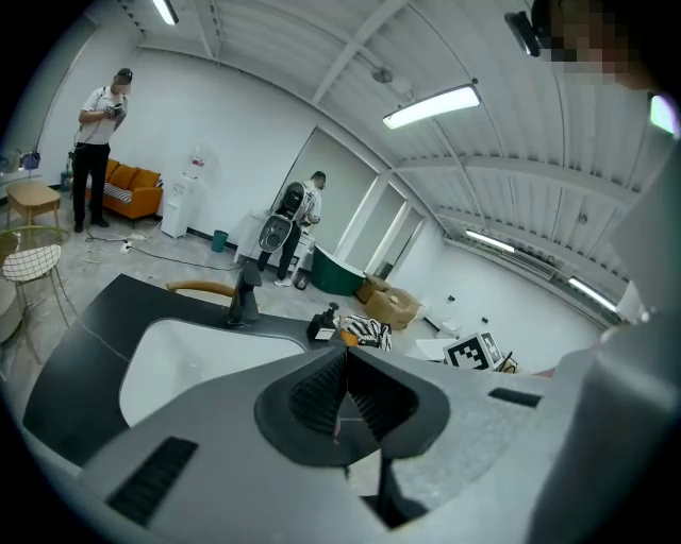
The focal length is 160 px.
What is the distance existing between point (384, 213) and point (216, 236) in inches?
125.92

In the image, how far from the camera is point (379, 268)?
408.1cm

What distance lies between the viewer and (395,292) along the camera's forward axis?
2936 millimetres

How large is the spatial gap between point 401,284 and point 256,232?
149.81 inches

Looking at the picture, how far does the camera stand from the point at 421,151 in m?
2.064

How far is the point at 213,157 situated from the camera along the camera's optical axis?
1694mm

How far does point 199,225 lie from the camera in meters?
1.987

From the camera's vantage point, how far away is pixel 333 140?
2401 millimetres

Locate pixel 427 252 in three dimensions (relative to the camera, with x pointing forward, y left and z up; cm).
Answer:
(430.8, -243.2, 46.4)

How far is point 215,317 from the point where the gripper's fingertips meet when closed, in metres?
0.464

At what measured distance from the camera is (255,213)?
1.948 meters

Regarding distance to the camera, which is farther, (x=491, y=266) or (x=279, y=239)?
(x=491, y=266)

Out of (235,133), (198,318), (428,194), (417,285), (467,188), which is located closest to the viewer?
(198,318)

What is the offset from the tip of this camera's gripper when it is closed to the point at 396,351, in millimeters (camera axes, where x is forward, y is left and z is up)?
(2008, -770, -1151)

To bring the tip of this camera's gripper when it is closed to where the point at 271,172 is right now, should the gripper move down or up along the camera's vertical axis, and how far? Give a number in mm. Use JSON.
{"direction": "up", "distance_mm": 1572}

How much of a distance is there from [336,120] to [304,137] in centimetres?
58.1

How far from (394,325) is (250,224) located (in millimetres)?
2720

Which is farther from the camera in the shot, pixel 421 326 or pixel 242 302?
pixel 421 326

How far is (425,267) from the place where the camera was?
14.882 ft

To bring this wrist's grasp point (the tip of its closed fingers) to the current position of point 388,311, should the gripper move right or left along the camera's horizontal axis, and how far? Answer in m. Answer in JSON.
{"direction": "right", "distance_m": 0.737}

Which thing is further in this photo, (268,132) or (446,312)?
(446,312)

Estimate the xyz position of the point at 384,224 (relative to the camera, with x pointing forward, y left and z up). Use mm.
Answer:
(3549, -962, 1004)

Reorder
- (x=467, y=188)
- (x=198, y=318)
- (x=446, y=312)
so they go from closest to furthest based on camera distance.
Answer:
(x=198, y=318) → (x=467, y=188) → (x=446, y=312)

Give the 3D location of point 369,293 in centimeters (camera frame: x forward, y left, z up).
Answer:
(305.6, -52.4, -49.2)

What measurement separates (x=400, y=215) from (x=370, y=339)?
3.128 m

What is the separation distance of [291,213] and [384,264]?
2.837 meters

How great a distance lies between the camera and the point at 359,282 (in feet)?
10.116
